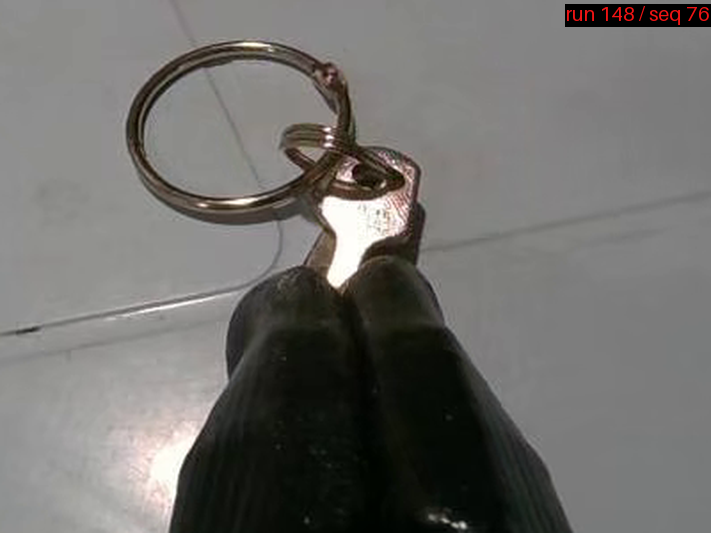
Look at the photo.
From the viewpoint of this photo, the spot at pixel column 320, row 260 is 12.3 cm away.
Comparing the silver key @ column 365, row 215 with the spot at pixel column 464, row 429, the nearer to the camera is the spot at pixel column 464, row 429.
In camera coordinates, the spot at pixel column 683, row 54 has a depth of 15.9 cm.
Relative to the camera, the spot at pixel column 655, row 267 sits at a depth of 12.8 cm.
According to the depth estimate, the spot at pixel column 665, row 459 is 10.9 cm from the camera.
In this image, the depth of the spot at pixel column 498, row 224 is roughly 13.0 cm.
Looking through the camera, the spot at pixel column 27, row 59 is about 14.7 cm away.
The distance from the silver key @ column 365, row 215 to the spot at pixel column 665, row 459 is 5.9 cm.
